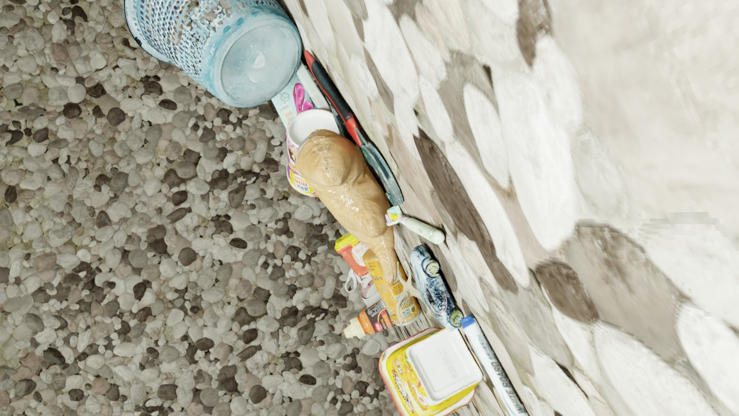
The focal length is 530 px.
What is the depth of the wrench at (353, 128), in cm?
65.6
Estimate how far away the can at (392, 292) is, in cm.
94.7
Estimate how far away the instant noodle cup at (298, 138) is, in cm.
81.1
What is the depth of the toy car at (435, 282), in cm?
59.9
